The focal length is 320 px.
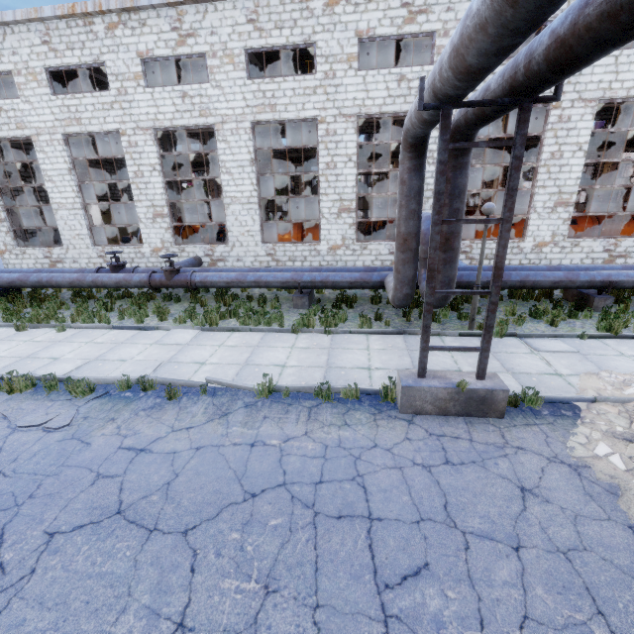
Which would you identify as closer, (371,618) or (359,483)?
(371,618)

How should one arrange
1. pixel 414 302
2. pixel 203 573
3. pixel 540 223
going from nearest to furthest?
pixel 203 573 < pixel 414 302 < pixel 540 223

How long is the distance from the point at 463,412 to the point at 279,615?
402 cm

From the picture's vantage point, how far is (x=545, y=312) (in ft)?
32.9

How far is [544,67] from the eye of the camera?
341 cm

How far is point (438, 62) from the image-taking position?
3.79m

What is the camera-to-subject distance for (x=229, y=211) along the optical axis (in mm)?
14922

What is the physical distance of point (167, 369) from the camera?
749 centimetres

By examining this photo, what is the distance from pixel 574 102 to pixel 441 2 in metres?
6.19

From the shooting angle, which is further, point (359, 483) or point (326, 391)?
point (326, 391)

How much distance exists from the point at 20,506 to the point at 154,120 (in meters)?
15.2

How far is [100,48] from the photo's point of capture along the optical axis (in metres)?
13.2

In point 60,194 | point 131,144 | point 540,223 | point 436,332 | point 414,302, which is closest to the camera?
point 436,332

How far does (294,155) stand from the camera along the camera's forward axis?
29531 mm

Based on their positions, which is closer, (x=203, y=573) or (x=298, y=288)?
(x=203, y=573)

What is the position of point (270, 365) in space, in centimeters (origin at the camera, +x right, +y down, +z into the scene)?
(-110, 115, 757)

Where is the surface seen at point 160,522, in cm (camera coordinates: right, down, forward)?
(-191, 251, 388)

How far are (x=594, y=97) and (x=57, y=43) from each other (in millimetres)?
21656

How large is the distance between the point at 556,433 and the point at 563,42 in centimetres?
519

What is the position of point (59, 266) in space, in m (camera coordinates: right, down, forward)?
(-13.77, -2.68, 16.98)

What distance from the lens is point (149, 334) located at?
379 inches

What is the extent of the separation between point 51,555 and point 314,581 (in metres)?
2.97

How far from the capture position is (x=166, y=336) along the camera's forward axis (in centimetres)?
934
